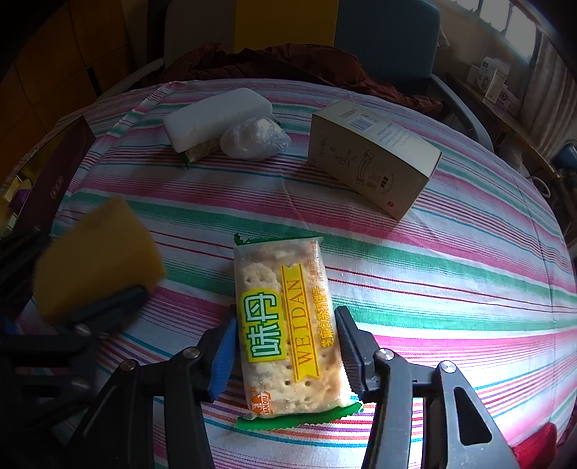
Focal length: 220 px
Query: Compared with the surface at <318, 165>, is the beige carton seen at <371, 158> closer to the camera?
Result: yes
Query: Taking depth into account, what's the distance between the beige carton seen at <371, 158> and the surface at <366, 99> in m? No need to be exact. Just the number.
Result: 0.21
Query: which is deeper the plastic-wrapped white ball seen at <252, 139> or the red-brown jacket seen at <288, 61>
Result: red-brown jacket
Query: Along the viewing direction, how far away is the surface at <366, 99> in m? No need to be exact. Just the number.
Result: 0.26
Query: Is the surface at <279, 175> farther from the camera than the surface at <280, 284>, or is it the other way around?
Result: surface at <279, 175>
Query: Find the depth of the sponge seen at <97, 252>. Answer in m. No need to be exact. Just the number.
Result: 0.08
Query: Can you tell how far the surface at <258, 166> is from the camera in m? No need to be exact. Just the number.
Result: 0.18
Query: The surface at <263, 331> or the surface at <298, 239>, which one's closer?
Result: surface at <263, 331>
